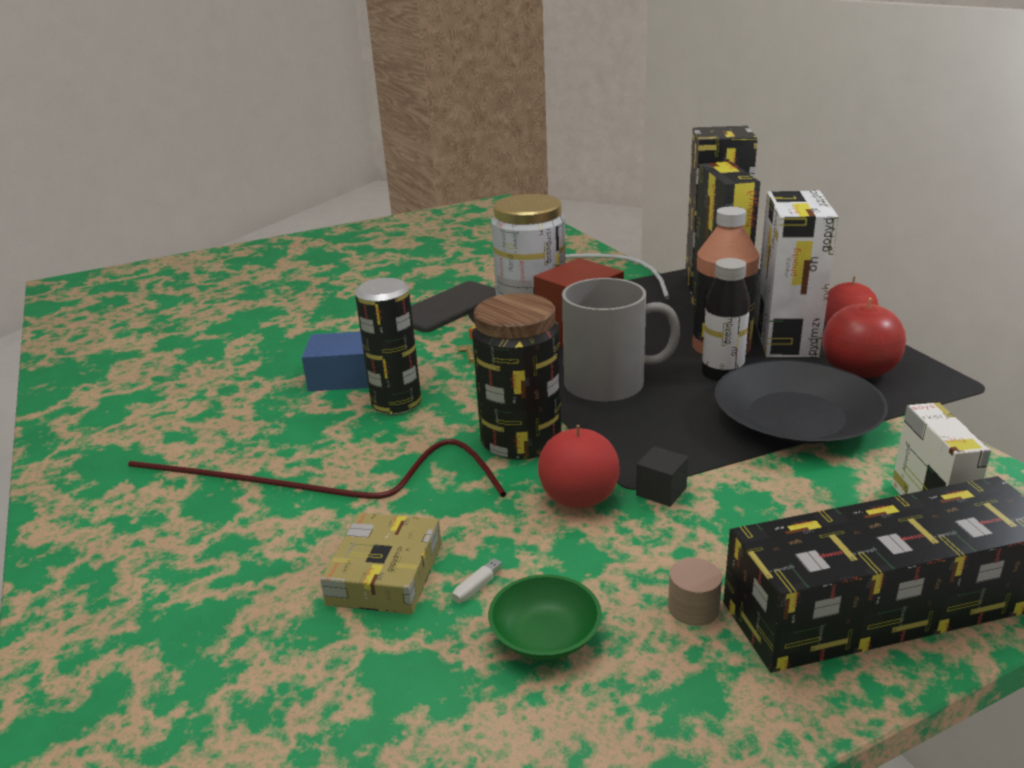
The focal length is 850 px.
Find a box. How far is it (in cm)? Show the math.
Pixel: (382, 563)
Edges: (333, 557), (431, 567)
Size in pixels = √((431 − 333)² + (567 − 557)²) = 99 px
Physical size ≈ 7.3 cm
Depth = focal length × physical size ÷ size in pixels = 850 × 7.3 ÷ 99 = 62.7 cm
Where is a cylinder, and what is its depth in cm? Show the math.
Pixel: (694, 591)
Edges: (693, 625), (696, 558)
Size in pixels = √((696 − 693)² + (625 − 558)²) = 67 px
Physical size ≈ 4.6 cm
Depth = focal length × physical size ÷ size in pixels = 850 × 4.6 ÷ 67 = 58.4 cm
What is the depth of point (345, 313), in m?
1.121
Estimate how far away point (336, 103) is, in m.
4.592
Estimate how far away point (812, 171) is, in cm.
130.1
